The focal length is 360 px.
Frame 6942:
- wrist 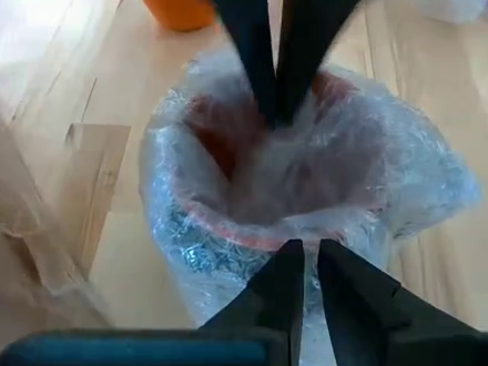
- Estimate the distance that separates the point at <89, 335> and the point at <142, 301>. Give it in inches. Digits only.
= 7.6
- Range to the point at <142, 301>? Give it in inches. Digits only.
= 8.5
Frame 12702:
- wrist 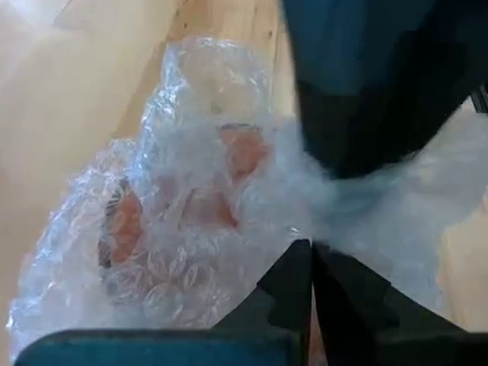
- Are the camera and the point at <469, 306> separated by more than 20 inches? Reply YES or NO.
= NO
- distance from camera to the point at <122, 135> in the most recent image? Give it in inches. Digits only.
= 10.2
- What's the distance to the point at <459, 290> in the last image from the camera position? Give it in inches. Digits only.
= 8.5
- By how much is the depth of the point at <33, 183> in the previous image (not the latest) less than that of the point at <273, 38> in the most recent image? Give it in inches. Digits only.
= 3.4
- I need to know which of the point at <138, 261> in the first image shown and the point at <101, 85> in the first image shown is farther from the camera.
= point at <101, 85> in the first image shown
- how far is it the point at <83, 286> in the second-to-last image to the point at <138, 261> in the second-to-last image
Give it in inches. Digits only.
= 1.3
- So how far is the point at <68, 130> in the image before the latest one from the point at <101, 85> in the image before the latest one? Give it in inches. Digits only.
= 1.9
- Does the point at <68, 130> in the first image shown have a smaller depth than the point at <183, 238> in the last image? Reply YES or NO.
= NO
